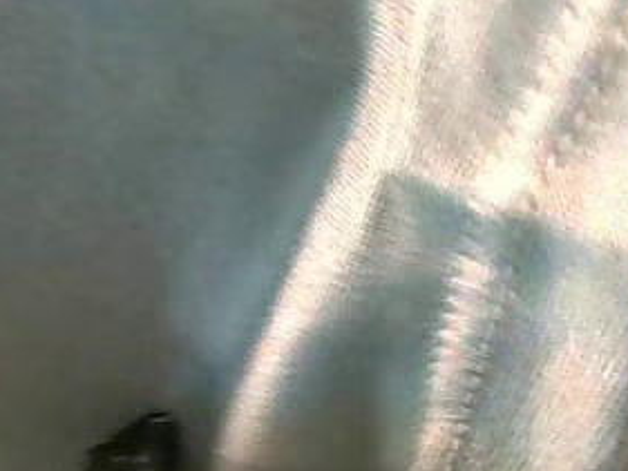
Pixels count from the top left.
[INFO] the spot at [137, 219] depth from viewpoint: 9 centimeters.
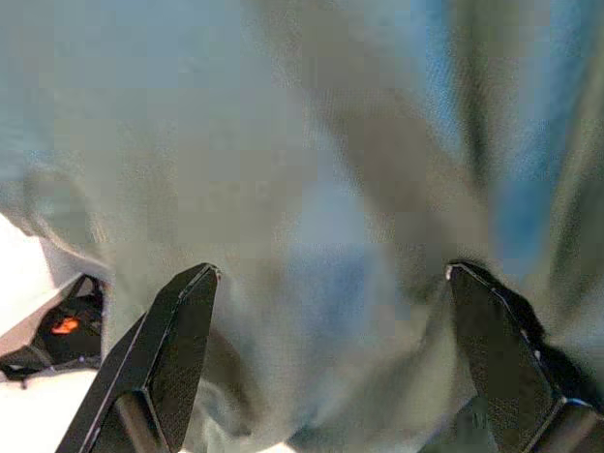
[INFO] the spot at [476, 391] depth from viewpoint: 10 centimeters.
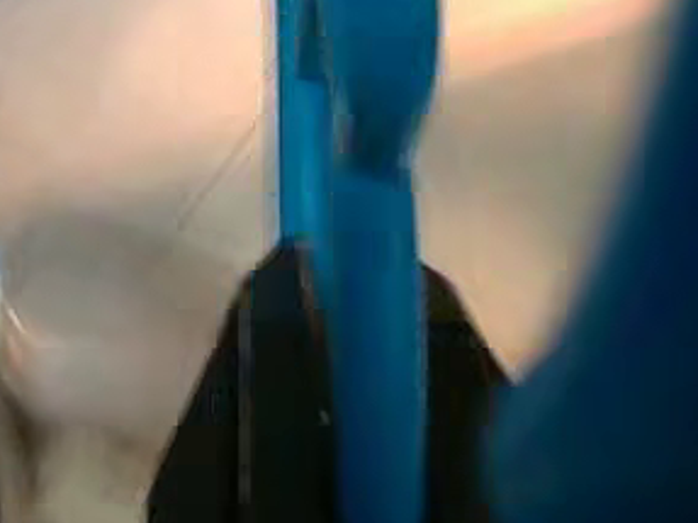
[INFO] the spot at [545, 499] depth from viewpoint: 8 centimeters.
